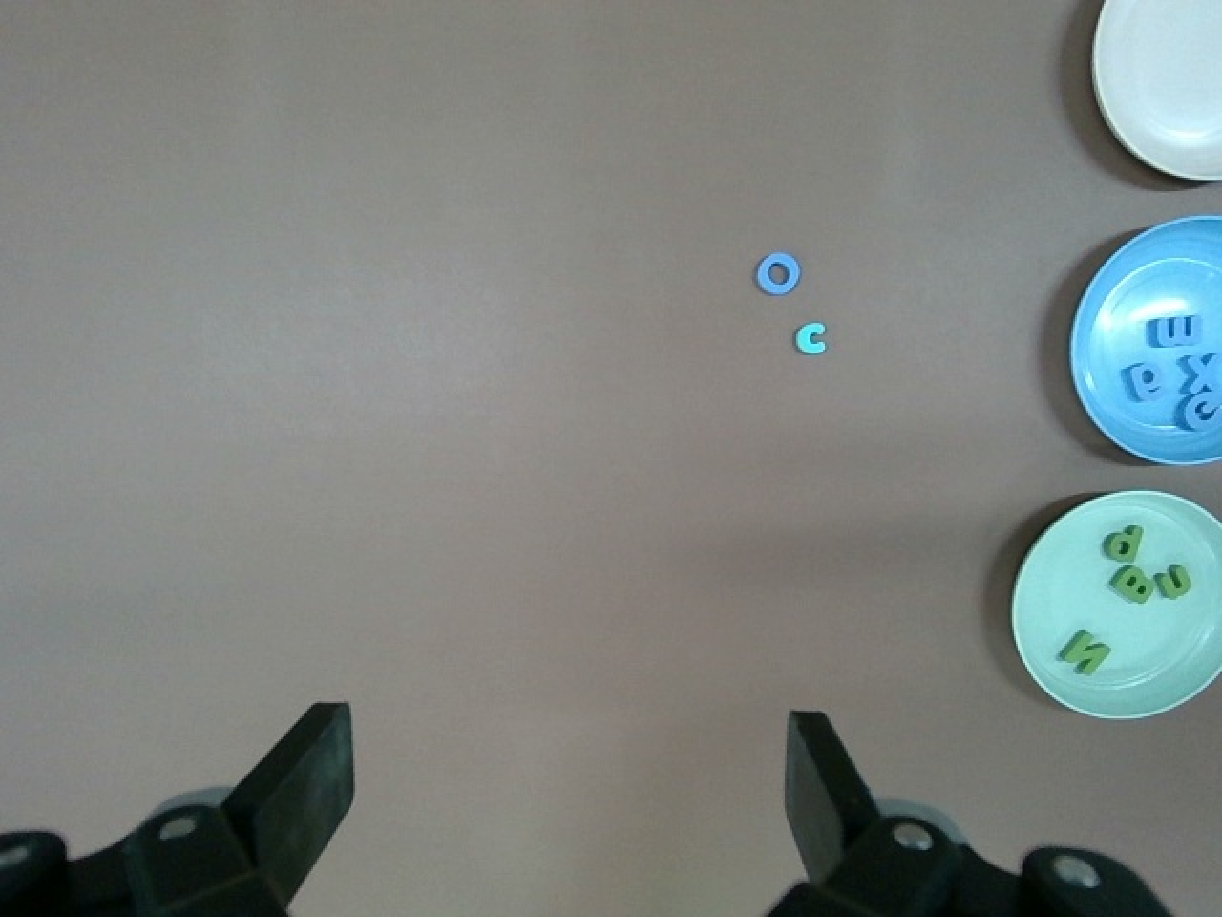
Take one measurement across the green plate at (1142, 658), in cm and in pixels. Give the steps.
Actual size ≈ 19.5 cm
Edges: (1116, 493), (1116, 717)
Apparent size = 717 - 493 = 224 px
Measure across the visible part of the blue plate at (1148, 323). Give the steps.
Actual size ≈ 18.3 cm
Edges: (1146, 232), (1146, 459)
Apparent size = 459 - 232 = 227 px
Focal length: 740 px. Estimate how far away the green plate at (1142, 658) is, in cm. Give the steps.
Distance from the camera = focal length * actual size / apparent size = 740 * 19.5 / 224 = 64.4 cm
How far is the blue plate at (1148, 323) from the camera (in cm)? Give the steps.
Distance from the camera = focal length * actual size / apparent size = 740 * 18.3 / 227 = 59.7 cm
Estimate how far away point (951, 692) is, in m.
0.651
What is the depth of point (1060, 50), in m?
0.587
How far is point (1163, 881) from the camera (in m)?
0.671
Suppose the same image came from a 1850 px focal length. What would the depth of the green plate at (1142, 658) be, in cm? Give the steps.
Distance from the camera = focal length * actual size / apparent size = 1850 * 19.5 / 224 = 161.0 cm
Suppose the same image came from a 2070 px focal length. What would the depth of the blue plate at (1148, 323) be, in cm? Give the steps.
Distance from the camera = focal length * actual size / apparent size = 2070 * 18.3 / 227 = 166.9 cm
